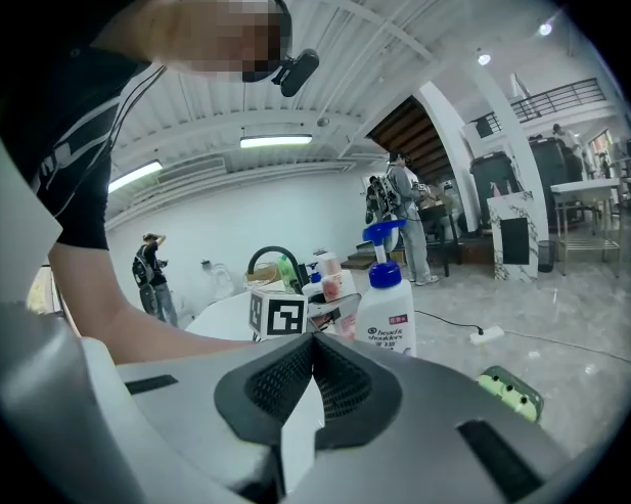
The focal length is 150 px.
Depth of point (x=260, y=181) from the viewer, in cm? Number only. 309.0
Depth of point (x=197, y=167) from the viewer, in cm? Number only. 215.8
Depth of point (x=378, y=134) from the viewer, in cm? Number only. 314.6
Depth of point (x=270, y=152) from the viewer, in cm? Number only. 283.3
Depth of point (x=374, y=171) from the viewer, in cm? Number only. 421.7
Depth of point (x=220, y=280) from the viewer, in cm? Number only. 249.4
